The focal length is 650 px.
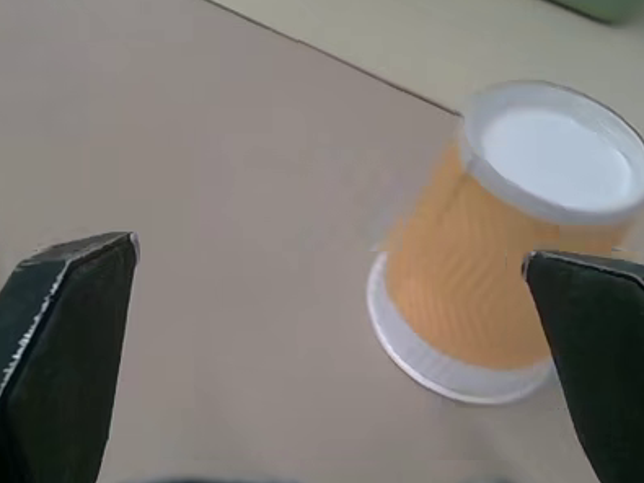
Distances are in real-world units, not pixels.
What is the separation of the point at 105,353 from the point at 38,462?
0.023 meters

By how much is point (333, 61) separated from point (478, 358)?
7.91 inches

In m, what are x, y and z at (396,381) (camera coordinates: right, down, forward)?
(0.027, 0.050, 0.236)

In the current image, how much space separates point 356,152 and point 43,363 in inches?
10.06

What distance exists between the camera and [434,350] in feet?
0.735

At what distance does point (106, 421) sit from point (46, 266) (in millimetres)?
23

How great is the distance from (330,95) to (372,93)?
0.076ft

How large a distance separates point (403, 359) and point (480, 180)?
85 millimetres

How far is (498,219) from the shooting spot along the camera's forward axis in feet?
0.589

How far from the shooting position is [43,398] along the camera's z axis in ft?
0.207

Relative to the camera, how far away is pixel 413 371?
0.236m

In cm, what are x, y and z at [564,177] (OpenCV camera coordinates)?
(6.6, -1.8, 17.7)

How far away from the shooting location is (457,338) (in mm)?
212

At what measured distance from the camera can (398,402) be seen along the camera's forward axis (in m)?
0.231

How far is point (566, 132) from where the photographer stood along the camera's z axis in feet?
0.624

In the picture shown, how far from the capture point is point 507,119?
189 mm

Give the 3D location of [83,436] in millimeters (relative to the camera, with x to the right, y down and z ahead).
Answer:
(-28, 23, 73)

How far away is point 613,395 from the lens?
0.082 metres
